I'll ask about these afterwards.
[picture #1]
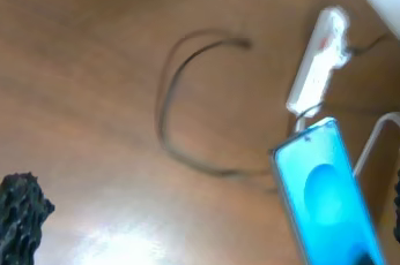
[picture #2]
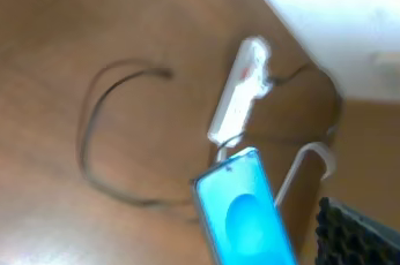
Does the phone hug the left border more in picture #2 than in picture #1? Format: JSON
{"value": "yes"}
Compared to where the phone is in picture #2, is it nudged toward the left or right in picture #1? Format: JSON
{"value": "right"}
